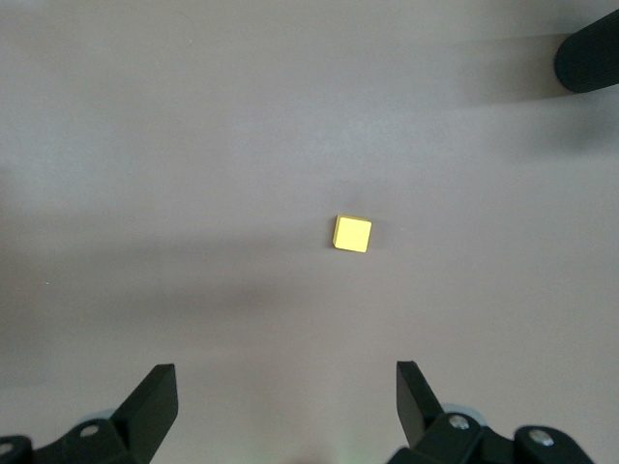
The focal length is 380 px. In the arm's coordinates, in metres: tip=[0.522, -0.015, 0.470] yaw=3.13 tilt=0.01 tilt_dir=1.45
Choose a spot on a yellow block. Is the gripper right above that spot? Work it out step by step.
Yellow block: pixel (351, 236)
Spot straight below the gripper: (303, 233)
Error right in the image ≈ 0.077 m
Error up in the image ≈ 0.000 m
Image right, in the arm's axes = (cos(yaw), sin(yaw)) = (cos(3.13), sin(3.13)) = (-1.000, 0.012)
Image up, in the arm's axes = (-sin(yaw), cos(yaw)) = (-0.012, -1.000)
Move = error right · image right + error up · image up = 0.077 · (-1.000, 0.012) + 0.000 · (-0.012, -1.000) = (-0.077, 0.001) m
Target = tip + move = (0.522, -0.015) + (-0.077, 0.001) = (0.445, -0.014) m
Distance to move = √((-0.077)² + 0.001²) = 0.077 m
Lined up (within 0.02 m)? 0.077 ≥ 0.02, so no
